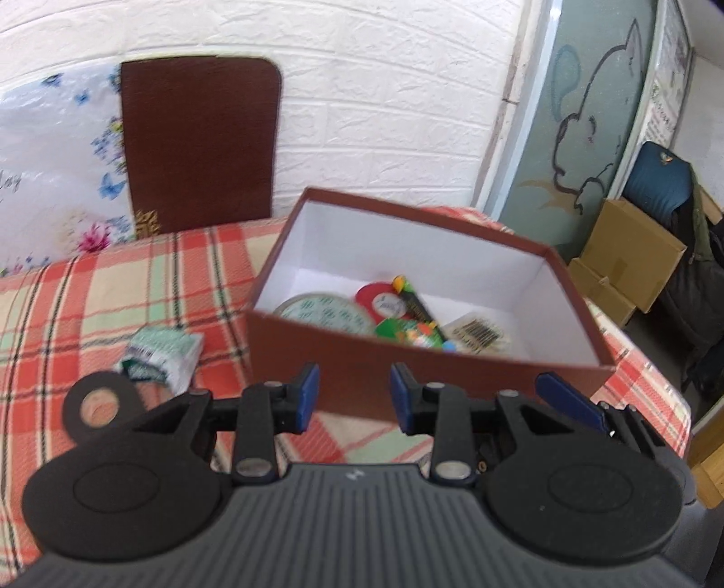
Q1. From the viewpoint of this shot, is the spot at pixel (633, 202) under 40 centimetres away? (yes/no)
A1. No

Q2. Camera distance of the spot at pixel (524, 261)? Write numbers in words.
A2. Thirty-five centimetres

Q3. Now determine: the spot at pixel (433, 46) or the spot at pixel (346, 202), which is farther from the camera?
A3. The spot at pixel (433, 46)

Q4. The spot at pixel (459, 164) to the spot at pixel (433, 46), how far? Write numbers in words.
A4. Twenty-six centimetres

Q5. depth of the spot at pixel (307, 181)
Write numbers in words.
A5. Fifty-one centimetres

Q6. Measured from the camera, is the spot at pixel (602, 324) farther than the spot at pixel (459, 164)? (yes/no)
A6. No

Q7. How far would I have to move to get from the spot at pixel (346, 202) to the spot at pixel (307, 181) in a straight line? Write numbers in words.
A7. Twenty-one centimetres

